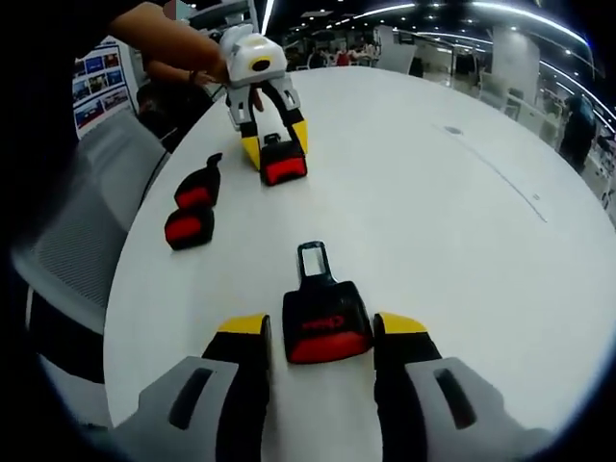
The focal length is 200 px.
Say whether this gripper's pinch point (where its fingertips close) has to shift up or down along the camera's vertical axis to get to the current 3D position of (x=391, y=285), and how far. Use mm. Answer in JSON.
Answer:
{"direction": "up", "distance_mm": 20}

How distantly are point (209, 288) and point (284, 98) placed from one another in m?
0.244

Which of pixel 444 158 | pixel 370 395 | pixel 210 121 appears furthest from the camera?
pixel 210 121

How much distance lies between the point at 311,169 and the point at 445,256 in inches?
7.11

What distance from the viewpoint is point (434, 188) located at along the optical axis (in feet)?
0.666

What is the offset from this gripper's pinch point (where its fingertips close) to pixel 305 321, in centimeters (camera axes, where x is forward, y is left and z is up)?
(-2.7, 0.9, 1.3)

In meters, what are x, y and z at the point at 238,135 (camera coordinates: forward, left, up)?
(0.387, 0.165, 0.200)

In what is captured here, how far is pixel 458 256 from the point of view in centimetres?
14.2

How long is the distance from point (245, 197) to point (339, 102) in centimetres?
41.0

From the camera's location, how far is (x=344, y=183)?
0.222m

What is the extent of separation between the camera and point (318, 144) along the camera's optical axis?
296mm

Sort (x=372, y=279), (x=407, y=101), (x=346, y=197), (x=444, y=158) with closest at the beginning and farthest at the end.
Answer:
(x=372, y=279) → (x=346, y=197) → (x=444, y=158) → (x=407, y=101)

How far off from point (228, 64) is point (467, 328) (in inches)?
14.01

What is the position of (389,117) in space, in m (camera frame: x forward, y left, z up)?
(0.367, -0.158, 0.233)

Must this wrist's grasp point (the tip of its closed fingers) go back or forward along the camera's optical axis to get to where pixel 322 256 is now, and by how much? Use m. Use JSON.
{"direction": "forward", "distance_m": 0.024}

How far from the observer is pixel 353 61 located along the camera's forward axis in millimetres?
3533

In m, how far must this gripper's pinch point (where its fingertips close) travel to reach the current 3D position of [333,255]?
0.054

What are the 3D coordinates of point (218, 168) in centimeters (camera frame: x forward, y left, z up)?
(28.9, 15.2, 9.4)

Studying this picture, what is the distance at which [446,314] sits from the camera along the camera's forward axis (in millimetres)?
114

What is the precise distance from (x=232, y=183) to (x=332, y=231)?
15.8cm

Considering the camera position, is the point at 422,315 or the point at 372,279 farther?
the point at 372,279

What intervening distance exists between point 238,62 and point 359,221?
0.228m

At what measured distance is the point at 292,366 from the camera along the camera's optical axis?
0.349 feet

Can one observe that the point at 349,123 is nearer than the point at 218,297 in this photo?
No

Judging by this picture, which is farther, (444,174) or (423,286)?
(444,174)

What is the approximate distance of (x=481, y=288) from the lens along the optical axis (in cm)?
11.9

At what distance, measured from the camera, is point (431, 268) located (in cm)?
14.0
